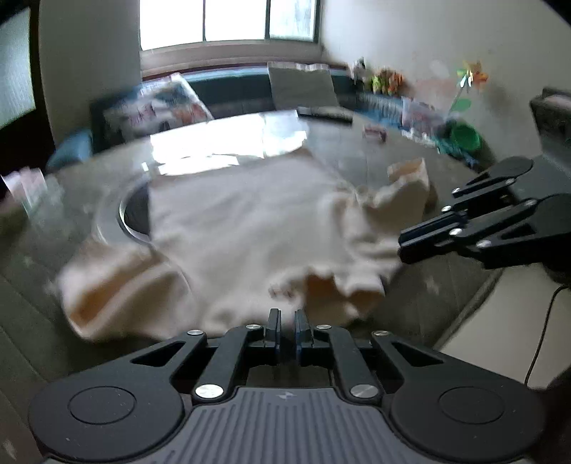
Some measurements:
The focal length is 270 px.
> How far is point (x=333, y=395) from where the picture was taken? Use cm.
~6.2 centimetres
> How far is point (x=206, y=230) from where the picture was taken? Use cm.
~29.4 centimetres
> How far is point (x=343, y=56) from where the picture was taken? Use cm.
~227.4 centimetres
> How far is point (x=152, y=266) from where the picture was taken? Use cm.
~24.0 centimetres
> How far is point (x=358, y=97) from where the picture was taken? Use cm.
~217.3 centimetres
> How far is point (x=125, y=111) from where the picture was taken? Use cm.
~119.9 centimetres
